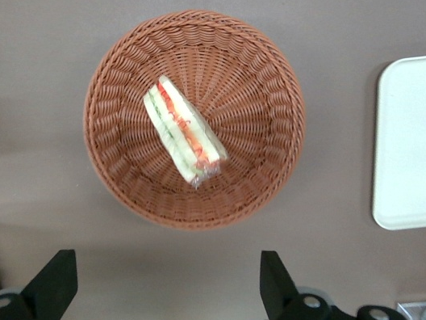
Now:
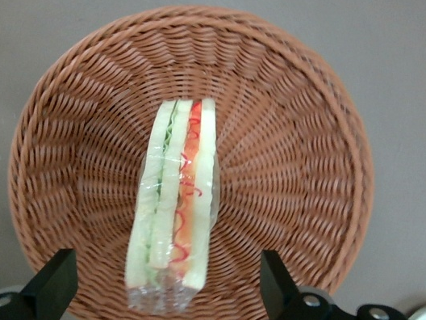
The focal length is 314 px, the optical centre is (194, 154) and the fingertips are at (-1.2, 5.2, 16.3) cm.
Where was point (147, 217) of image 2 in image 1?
[174, 150]
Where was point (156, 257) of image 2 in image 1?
[190, 160]
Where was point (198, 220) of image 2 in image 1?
[195, 132]
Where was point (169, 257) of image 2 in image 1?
[195, 156]
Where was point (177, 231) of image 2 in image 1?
[191, 144]
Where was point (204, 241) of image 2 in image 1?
[204, 138]
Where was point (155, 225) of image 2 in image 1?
[180, 149]
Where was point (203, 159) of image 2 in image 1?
[179, 105]
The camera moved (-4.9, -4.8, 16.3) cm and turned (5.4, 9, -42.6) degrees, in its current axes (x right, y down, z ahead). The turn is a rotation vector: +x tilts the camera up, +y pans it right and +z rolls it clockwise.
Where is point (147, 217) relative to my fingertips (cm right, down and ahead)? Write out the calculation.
In image 1: (174, 150)
Lens distortion: small
Without the rotation = (174, 150) rotated by (-5.4, -9, 42.6) degrees = (126, 147)
Shift in y = 147 - 217 = -70 px
Pixels from centre = 147 - 154 = -7 px
Depth = (focal length * move down - pixels from centre * move ahead) / shift = (314 * (-4.8) - (-7) * 16.3) / (-70) = (-1507.2 - (-114.1)) / (-70) = -1393.1 / (-70) = 19.9 cm
Right of the camera = (x - centre x) * depth / focal length = (147 - 194) * 19.9 / 314 = -3.0 cm
Down from the camera = (y - centre y) * depth / focal length = (217 - 154) * 19.9 / 314 = 4.0 cm
From the fingertips = (right, down, depth) - fingertips = (-3.0, 4.0, 19.9) - (-1.2, 5.2, 16.3) = (-1.8, -1.2, 3.6) cm
Between the fingers? no
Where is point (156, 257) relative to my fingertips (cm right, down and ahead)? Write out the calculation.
In image 1: (190, 160)
Lens distortion: small
Without the rotation = (190, 160) rotated by (-5.4, -9, 42.6) degrees = (131, 165)
Shift in y = 165 - 257 = -92 px
Pixels from centre = 165 - 154 = 11 px
Depth = (focal length * move down - pixels from centre * move ahead) / shift = (314 * (-4.8) - 11 * 16.3) / (-92) = (-1507.2 - 179.3) / (-92) = -1686.5 / (-92) = 18.3 cm
Right of the camera = (x - centre x) * depth / focal length = (156 - 194) * 18.3 / 314 = -2.2 cm
Down from the camera = (y - centre y) * depth / focal length = (257 - 154) * 18.3 / 314 = 6.0 cm
From the fingertips = (right, down, depth) - fingertips = (-2.2, 6.0, 18.3) - (-1.2, 5.2, 16.3) = (-1.0, 0.8, 2.0) cm
Between the fingers? no
